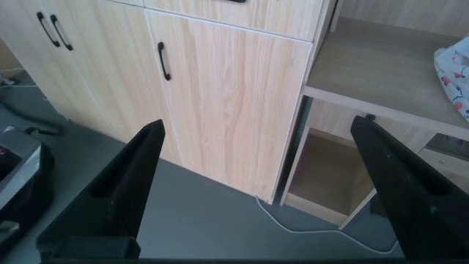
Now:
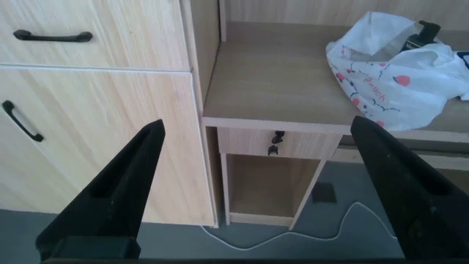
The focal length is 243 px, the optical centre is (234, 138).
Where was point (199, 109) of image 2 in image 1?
[305, 78]
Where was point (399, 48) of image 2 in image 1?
out of view
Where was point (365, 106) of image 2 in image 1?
[467, 111]
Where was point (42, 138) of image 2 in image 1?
[169, 78]
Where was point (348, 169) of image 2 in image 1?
hidden
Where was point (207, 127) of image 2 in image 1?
[304, 97]
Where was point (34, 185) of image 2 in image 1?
[142, 119]
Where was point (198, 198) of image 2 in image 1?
[268, 166]
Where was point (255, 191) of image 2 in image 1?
[315, 182]
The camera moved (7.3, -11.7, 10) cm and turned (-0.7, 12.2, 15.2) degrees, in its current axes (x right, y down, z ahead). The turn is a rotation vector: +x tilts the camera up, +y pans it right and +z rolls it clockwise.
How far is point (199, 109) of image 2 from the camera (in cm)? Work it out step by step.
Same point in image 1: (305, 78)
Lens distortion: small
Without the rotation = (305, 78) rotated by (0.7, -12.2, -15.2) degrees = (234, 67)
Shift in y = 67 - 109 = -42 px
Pixels from centre = 67 - 138 = -71 px
Depth = (focal length · move down - pixels from centre · move ahead) / shift = (243 · (-11.7) - (-71) · 10) / (-42) = (-2843.1 - (-710)) / (-42) = -2133.1 / (-42) = 50.8 cm
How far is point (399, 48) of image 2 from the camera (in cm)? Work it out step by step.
Same point in image 1: out of view, so can't triangulate
Estimated depth ≈ 60.3 cm
